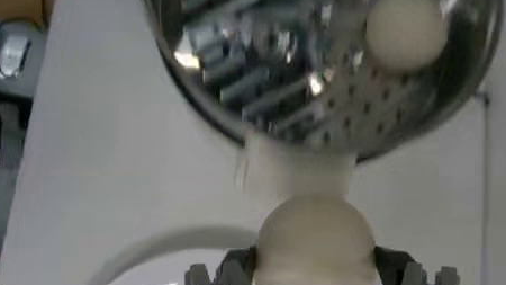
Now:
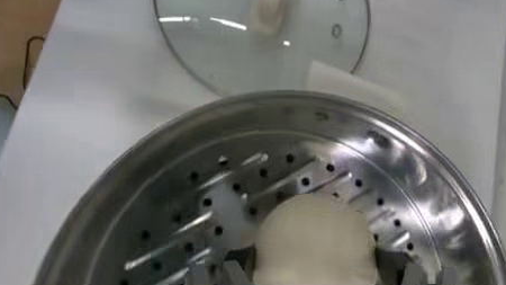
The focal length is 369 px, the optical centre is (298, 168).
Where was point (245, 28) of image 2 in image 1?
out of view
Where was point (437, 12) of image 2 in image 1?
out of view
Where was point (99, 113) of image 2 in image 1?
out of view
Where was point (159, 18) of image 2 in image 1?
out of view
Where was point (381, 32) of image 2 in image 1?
out of view
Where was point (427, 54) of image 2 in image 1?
out of view
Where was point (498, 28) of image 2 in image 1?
out of view
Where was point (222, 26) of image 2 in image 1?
out of view
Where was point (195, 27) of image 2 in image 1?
out of view
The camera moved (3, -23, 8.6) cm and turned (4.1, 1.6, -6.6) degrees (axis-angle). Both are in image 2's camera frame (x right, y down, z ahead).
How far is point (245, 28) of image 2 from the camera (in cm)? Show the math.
In image 1: out of view, so can't triangulate
Depth by eye ≈ 46.6 cm
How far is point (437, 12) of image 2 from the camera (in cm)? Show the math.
In image 1: out of view, so can't triangulate
Depth by eye ≈ 54.2 cm
